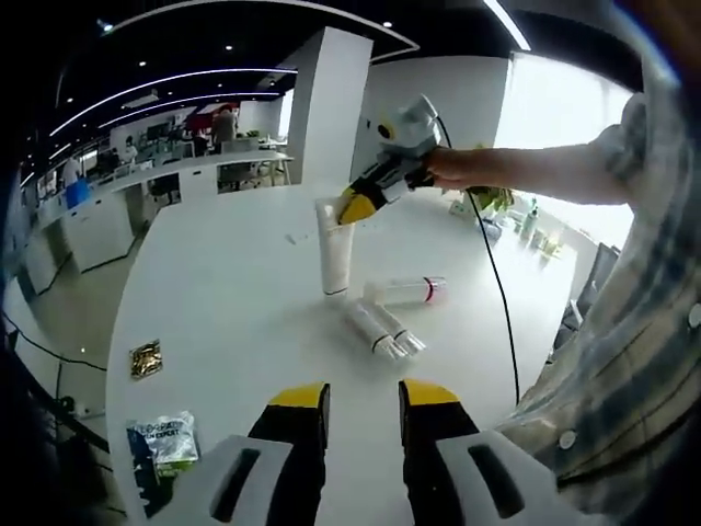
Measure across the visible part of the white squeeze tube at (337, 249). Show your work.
Real size ≈ 4.4 cm
Edge pixels: (320, 251), (351, 248)
Apparent size = √((351 − 320)² + (251 − 248)²) = 31 px
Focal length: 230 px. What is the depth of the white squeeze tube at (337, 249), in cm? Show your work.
Depth = focal length × real size ÷ apparent size = 230 × 4.4 ÷ 31 = 32.6 cm
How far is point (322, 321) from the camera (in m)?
0.355
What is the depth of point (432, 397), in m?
0.088
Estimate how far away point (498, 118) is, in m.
1.697
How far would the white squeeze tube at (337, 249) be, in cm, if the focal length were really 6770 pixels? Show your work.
Depth = focal length × real size ÷ apparent size = 6770 × 4.4 ÷ 31 = 960.9 cm
